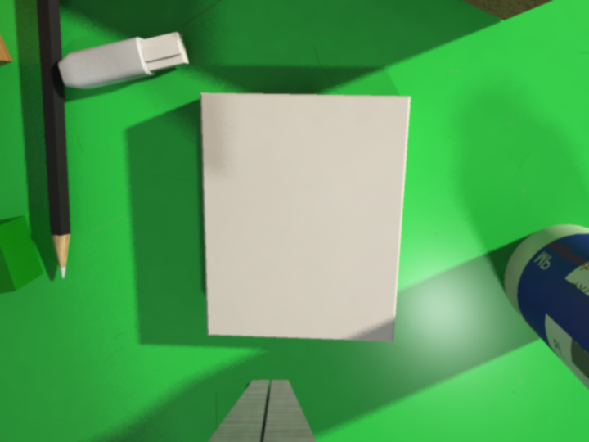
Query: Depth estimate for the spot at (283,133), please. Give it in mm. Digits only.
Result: 188
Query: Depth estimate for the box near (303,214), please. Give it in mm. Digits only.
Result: 195
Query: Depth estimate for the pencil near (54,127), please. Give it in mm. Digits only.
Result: 207
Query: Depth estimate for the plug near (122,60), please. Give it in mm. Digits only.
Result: 194
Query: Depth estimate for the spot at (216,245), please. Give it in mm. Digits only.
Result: 200
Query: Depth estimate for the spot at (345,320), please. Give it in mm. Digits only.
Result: 205
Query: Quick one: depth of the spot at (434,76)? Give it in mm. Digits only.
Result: 203
